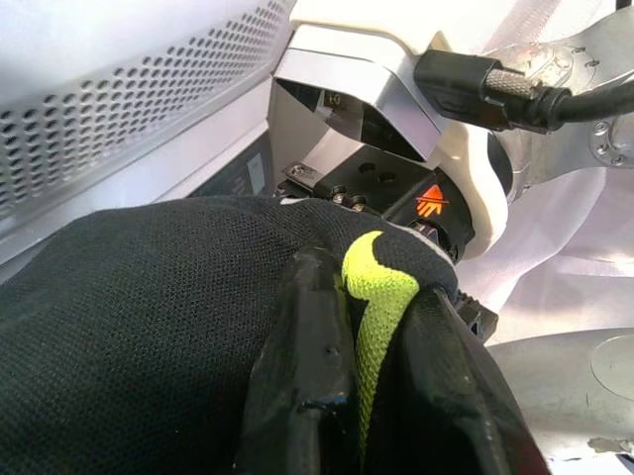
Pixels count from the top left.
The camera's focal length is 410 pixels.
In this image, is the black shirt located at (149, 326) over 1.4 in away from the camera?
yes
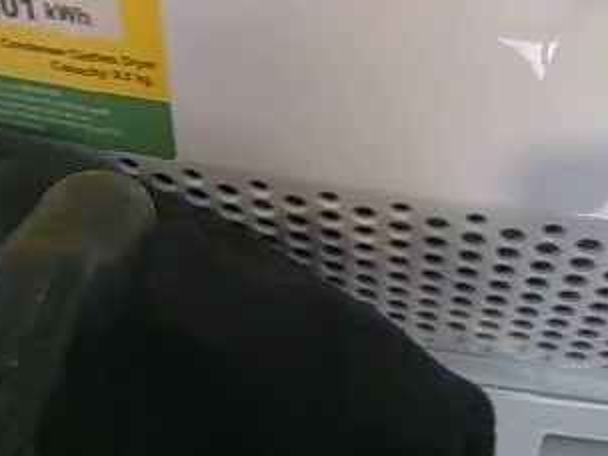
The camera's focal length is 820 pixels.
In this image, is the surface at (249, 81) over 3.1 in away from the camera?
yes
